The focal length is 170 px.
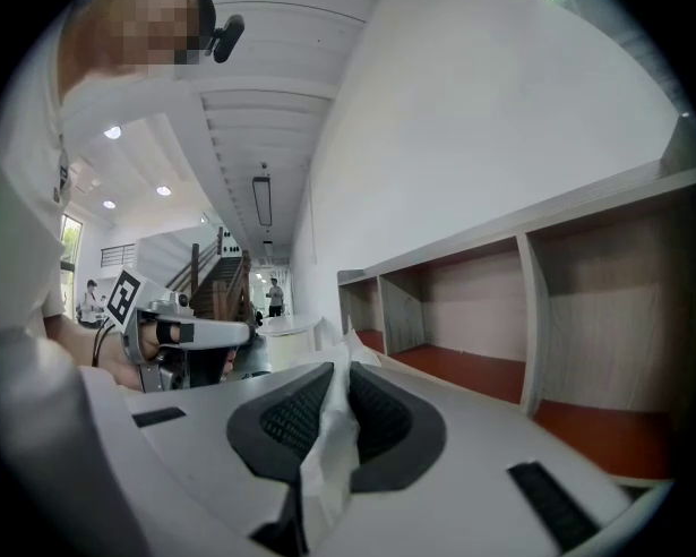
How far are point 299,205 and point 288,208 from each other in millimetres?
244

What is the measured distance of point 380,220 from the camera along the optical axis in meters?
0.639

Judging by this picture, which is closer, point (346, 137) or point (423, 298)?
point (423, 298)

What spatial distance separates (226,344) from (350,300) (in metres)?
0.582

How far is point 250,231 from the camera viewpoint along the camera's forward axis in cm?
369.4

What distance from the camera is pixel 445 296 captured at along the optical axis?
389mm

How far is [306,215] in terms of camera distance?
2224mm

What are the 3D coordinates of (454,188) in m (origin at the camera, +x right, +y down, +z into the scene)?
(0.250, -0.212, 0.340)

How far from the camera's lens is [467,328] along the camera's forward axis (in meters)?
0.331

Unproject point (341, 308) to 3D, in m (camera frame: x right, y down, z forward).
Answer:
(-0.028, 0.124, 0.699)

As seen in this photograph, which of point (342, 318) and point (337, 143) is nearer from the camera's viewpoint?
point (342, 318)

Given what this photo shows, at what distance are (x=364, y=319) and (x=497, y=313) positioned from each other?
1.689 feet

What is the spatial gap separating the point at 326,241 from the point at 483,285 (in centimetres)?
120.0

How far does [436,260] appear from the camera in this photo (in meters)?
0.296

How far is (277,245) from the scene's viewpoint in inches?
189.76

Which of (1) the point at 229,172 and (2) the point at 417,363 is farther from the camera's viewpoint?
(1) the point at 229,172

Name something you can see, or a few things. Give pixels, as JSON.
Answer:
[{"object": "crinkly white wrapper", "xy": [325, 445]}]

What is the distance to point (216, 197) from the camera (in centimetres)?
202.5
